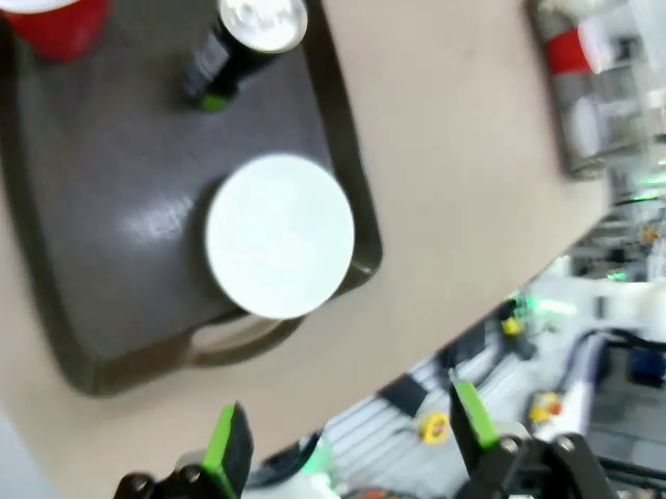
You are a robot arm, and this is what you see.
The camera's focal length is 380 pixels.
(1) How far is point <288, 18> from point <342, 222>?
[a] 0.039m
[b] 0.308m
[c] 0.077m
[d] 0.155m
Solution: [d]
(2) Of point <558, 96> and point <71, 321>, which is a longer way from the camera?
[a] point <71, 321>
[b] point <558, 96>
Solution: [b]
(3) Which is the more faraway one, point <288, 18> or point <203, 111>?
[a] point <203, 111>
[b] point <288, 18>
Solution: [a]
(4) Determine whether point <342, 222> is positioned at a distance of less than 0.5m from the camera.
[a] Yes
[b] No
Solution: [a]
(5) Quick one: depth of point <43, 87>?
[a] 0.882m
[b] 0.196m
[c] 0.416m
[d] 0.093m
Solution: [b]
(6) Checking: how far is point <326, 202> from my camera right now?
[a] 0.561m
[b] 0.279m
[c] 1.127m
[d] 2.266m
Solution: [b]
